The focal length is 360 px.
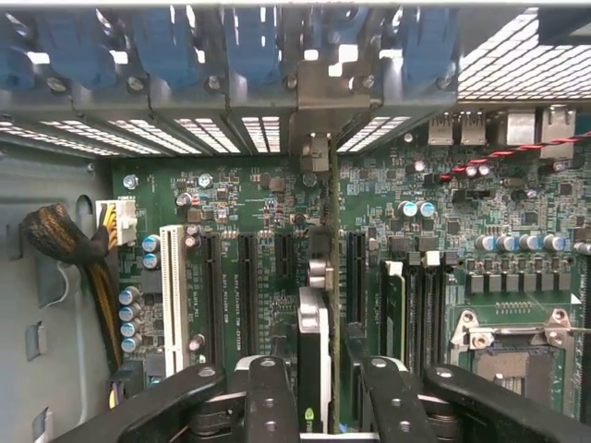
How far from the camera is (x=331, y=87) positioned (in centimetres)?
9.6

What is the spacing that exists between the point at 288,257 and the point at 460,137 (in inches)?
4.44

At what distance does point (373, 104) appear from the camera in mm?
99

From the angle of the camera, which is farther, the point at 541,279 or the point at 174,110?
the point at 541,279

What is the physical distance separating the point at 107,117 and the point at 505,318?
228 mm

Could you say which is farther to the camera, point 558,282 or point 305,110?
point 558,282

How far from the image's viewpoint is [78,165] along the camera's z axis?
0.181 meters

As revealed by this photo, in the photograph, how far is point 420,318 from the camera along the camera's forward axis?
0.692 feet

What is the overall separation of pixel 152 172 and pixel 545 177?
0.226 m

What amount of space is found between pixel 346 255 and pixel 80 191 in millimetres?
145

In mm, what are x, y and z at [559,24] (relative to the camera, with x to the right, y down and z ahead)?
(54, -41, 74)

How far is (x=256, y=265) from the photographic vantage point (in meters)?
0.208

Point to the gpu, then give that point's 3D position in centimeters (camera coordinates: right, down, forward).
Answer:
(314,355), at (0.7, 4.9, 13.7)

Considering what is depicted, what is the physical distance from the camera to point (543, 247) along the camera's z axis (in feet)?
0.697

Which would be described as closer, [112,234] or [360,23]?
[360,23]

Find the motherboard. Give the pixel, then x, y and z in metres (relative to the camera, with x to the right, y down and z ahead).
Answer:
(249, 212), at (-0.025, -0.008, 0.206)

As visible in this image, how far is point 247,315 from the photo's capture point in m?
0.210

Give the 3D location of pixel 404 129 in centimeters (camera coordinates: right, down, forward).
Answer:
(4.1, -3.6, 13.4)

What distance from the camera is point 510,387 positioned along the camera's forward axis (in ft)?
0.713
